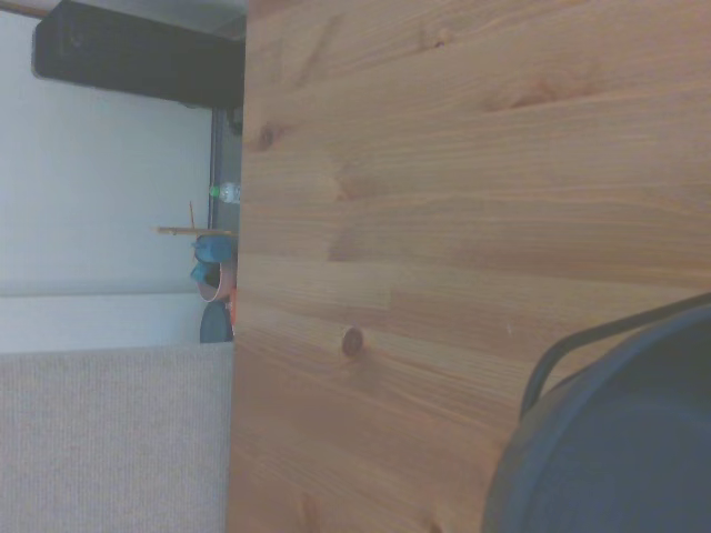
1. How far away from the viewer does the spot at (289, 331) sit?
Around 22.1 in
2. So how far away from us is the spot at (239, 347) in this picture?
Around 24.8 in
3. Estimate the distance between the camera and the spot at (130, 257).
Around 76.1 in
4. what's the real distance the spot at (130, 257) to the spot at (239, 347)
Around 55.4 in
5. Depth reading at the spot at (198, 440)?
Around 25.6 in
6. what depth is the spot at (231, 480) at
Around 25.1 in
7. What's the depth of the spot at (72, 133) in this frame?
Around 72.6 in
